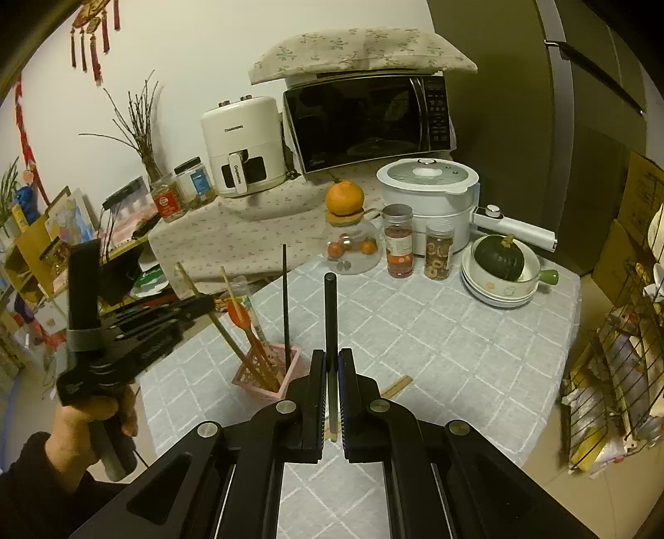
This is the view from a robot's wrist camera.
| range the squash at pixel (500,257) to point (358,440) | 44 centimeters |
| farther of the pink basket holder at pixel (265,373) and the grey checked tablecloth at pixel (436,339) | The grey checked tablecloth |
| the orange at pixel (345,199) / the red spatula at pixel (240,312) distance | 30 centimeters |
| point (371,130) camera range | 57 centimeters |
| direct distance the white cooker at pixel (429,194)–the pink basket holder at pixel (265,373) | 43 centimeters |
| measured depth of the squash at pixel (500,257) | 38 centimeters |
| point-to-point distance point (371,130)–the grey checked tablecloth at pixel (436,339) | 54 centimeters |
